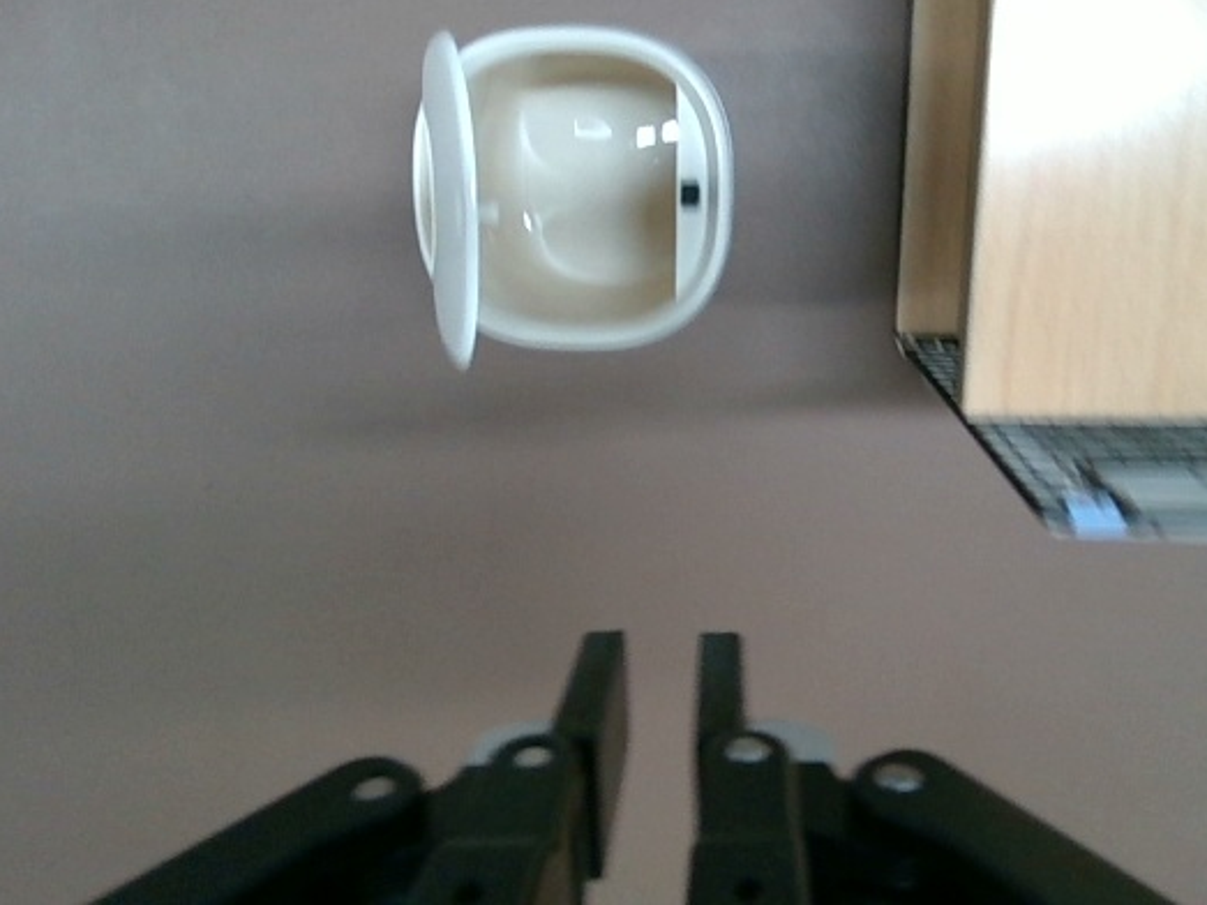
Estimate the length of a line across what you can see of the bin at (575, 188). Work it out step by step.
Physical span ≈ 13.5 cm
Edges: (565, 25), (580, 353)
Span in the image = √((580 - 565)² + (353 - 25)²) = 328 px
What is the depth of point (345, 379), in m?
0.526
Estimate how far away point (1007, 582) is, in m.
0.557
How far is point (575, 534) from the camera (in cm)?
54.9
